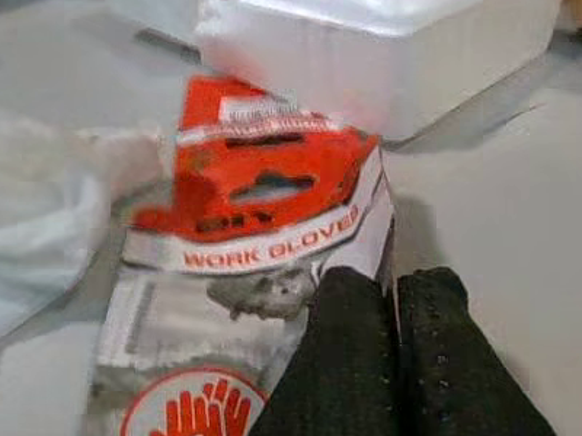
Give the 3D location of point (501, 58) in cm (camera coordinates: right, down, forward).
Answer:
(6.6, -5.0, 18.2)

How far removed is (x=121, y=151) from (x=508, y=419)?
0.331 feet

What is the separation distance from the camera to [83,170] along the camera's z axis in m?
0.121

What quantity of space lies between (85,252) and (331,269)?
4.8 centimetres

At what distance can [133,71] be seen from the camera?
204 millimetres

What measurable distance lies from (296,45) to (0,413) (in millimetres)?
109

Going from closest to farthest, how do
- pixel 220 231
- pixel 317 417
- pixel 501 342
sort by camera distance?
pixel 317 417, pixel 501 342, pixel 220 231

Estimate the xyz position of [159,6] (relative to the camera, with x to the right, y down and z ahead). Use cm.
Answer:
(-4.4, -7.1, 20.4)

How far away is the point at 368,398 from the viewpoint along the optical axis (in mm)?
63

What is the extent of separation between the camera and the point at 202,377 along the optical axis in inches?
4.20

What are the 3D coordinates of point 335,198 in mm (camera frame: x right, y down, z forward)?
(11, -5, 146)

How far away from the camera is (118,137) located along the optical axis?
132 millimetres

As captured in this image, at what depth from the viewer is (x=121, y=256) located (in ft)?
0.429

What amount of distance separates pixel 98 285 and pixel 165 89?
0.090m

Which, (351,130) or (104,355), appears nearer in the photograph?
(104,355)

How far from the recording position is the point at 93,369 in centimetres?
10.4

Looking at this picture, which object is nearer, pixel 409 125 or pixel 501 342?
pixel 501 342

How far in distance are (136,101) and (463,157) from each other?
0.333 feet

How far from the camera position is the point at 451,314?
0.280 feet

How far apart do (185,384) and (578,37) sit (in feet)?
0.626

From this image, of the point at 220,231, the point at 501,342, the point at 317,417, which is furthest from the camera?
the point at 220,231

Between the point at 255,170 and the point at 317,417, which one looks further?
the point at 255,170

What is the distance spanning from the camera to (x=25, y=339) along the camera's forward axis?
0.112 metres
